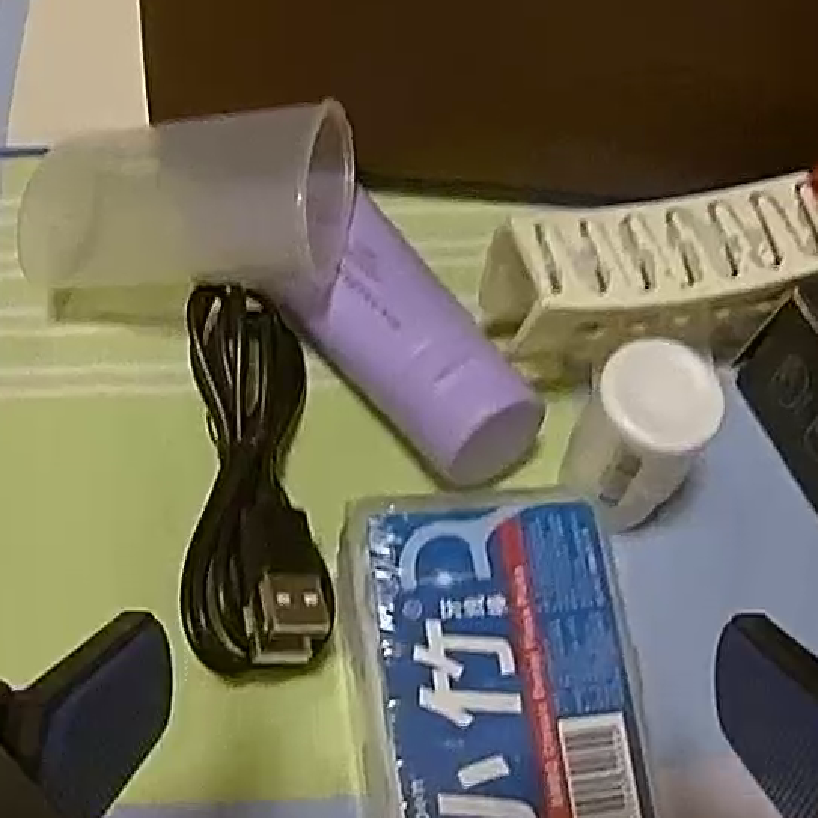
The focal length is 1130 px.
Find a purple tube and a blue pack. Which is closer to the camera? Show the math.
Purple tube: at (387, 323), depth: about 23.4 cm
Blue pack: at (488, 636), depth: about 19.9 cm
Compare the depths: 19.9 < 23.4
Closer: blue pack
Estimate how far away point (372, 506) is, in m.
0.21
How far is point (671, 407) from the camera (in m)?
0.21
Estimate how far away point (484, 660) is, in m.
0.20
